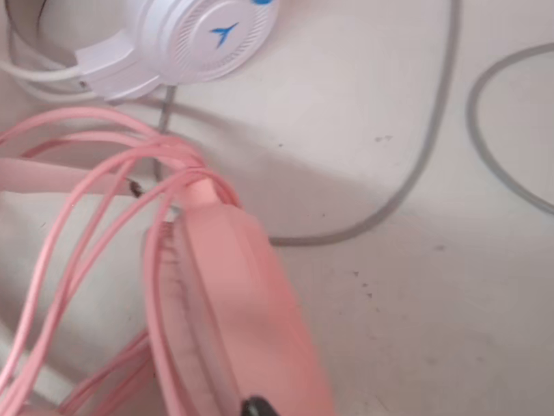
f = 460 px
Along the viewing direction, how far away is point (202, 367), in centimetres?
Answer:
15.2 centimetres
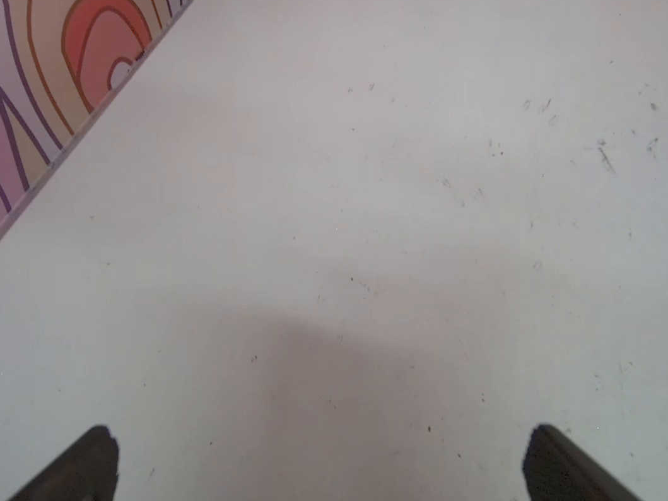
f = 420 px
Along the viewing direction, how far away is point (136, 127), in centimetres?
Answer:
26.8 centimetres
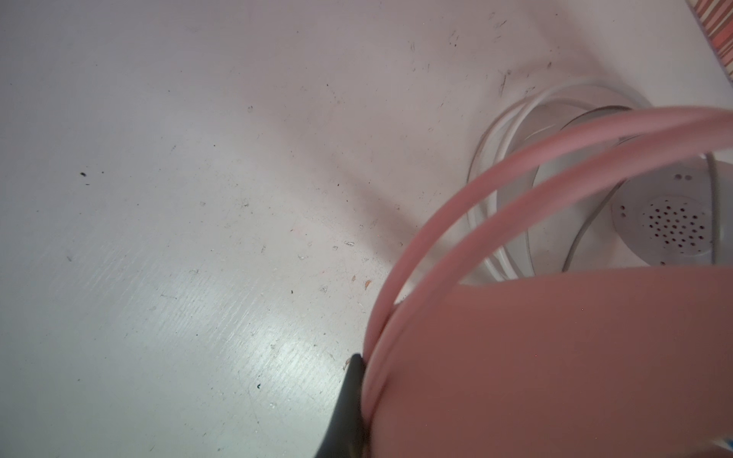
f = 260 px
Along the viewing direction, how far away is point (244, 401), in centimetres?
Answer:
19.6 centimetres
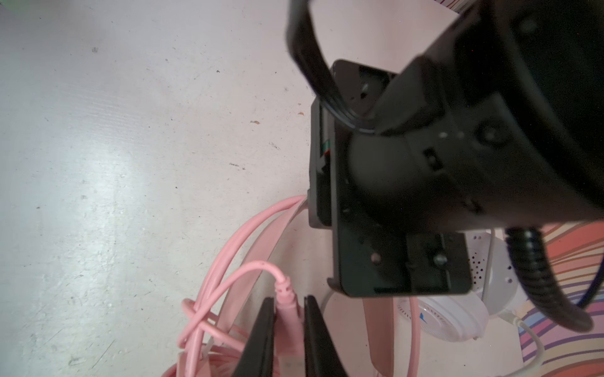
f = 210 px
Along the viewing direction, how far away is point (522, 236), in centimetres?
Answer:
7.7 centimetres
